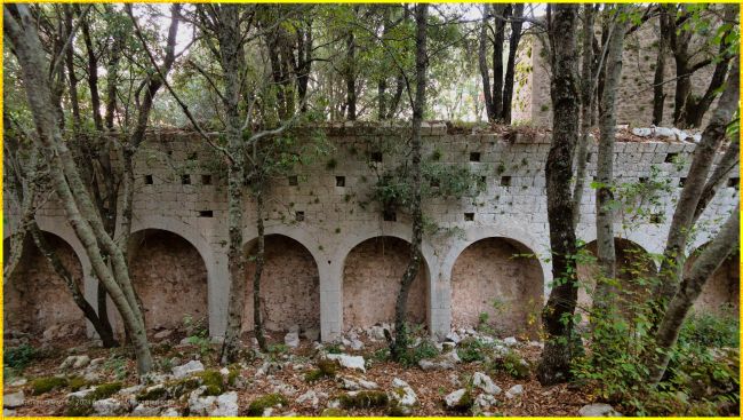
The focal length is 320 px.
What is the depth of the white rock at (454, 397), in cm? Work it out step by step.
Edge pixels: (444, 403), (466, 391)
Actual span ≈ 33.0 cm
Span in pixels = √((466 - 444)² + (403 - 391)²) = 25 px
Distance from the camera = focal length · actual span / span in pixels = 320 · 33.0 / 25 = 422.4 cm
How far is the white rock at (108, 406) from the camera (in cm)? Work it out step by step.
Edge pixels: (92, 407), (124, 406)
Actual span ≈ 35.9 cm
Span in pixels = √((124 - 92)² + (407 - 406)²) = 32 px
Distance from the camera = focal length · actual span / span in pixels = 320 · 35.9 / 32 = 359.0 cm
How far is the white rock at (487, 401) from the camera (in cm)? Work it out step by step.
Edge pixels: (475, 399), (496, 402)
Actual span ≈ 28.4 cm
Span in pixels = √((496 - 475)² + (402 - 399)²) = 21 px
Distance from the camera = focal length · actual span / span in pixels = 320 · 28.4 / 21 = 432.8 cm
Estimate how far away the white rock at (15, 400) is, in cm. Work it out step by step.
Edge pixels: (2, 399), (25, 399)
Actual span ≈ 27.9 cm
Span in pixels = 25 - 2 = 23 px
Distance from the camera = focal length · actual span / span in pixels = 320 · 27.9 / 23 = 388.2 cm
